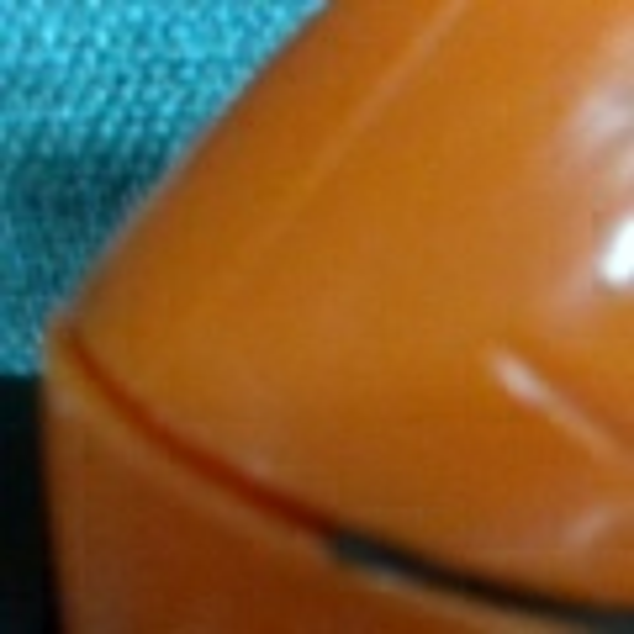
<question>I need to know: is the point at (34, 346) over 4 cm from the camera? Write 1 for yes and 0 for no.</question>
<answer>1</answer>
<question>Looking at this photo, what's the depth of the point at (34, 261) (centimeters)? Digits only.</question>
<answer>9</answer>
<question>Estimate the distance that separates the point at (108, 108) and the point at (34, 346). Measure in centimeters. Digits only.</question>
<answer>3</answer>
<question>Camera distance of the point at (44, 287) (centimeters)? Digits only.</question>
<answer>9</answer>
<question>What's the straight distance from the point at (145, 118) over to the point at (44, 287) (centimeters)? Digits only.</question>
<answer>2</answer>
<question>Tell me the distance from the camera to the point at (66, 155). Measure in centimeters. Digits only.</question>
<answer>9</answer>
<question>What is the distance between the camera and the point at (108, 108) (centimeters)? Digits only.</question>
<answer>9</answer>
